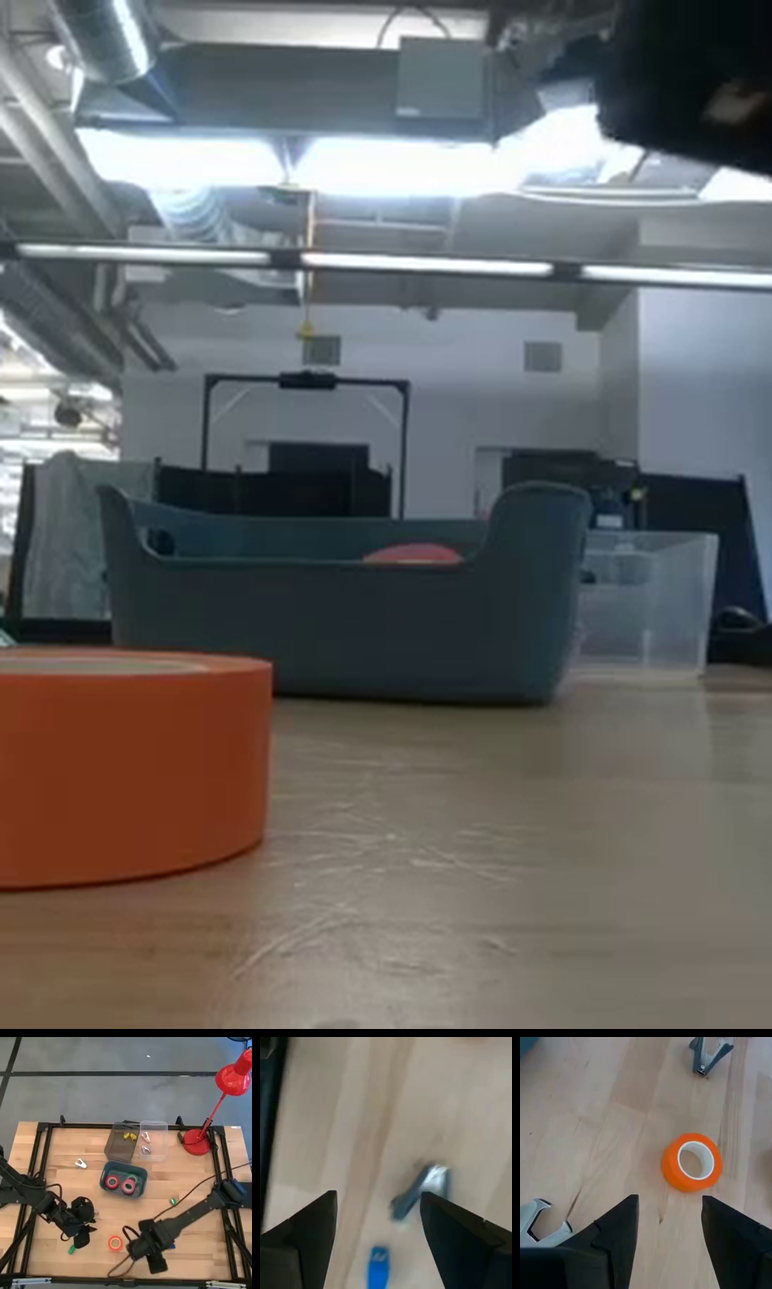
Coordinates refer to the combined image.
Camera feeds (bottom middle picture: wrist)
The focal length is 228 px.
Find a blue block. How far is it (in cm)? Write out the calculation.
Position in the image: (378, 1264)
Opposite edges: (368, 1267), (389, 1267)
Span in the image = 389 − 368 = 21 px
True span ≈ 1.8 cm
Depth = focal length × true span / span in the image = 228 × 1.8 / 21 = 19.5 cm
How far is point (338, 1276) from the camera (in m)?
0.224
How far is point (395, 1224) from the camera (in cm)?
20.1
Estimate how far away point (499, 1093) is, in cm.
16.2
